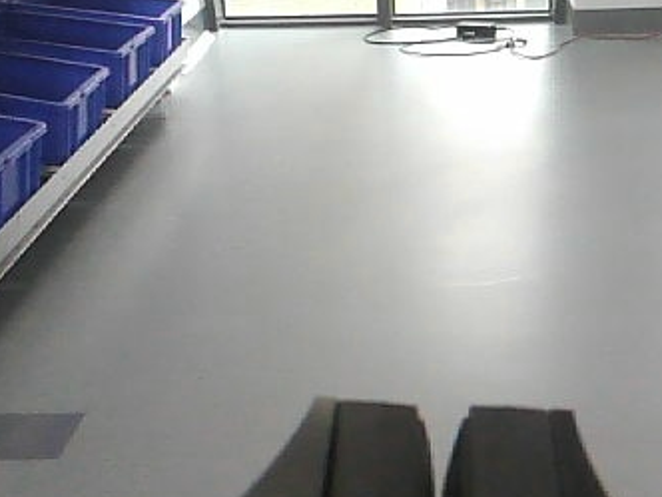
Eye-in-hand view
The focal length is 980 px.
[INFO] estimated depth of point (x=108, y=108) (metres): 2.82
[INFO] spatial distance point (x=439, y=238) to point (x=188, y=280) (metres): 0.61
[INFO] camera range to point (x=439, y=238) (metres): 2.39
[INFO] point (x=643, y=278) observed depth (metres): 2.11
